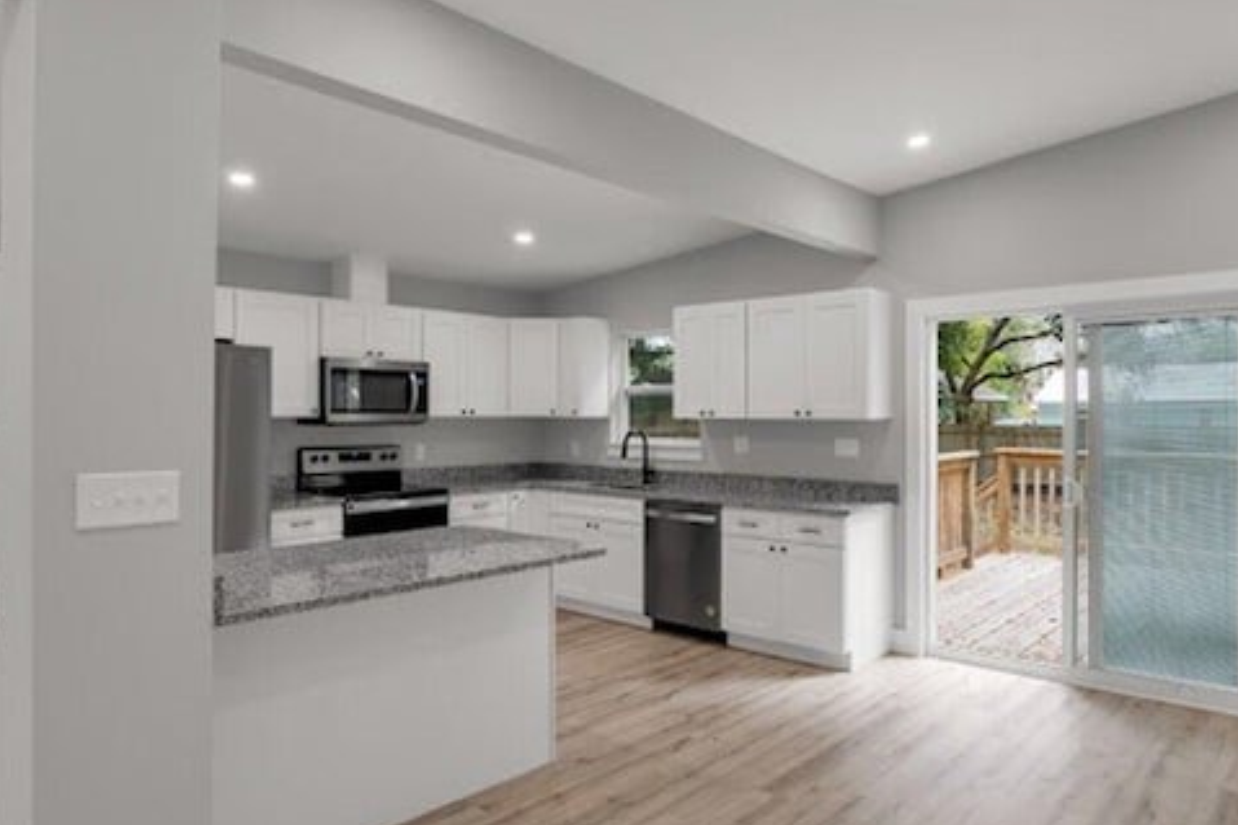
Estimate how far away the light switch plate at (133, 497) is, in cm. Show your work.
Opposite edges: (74, 503), (180, 497)
Physical size ≈ 24.1 cm
Size in the image = √((180 − 74)² + (503 − 497)²) = 106 px
Focal length ≈ 830 px
Distance from the camera = focal length × physical size / size in the image = 830 × 24.1 / 106 = 188.7 cm
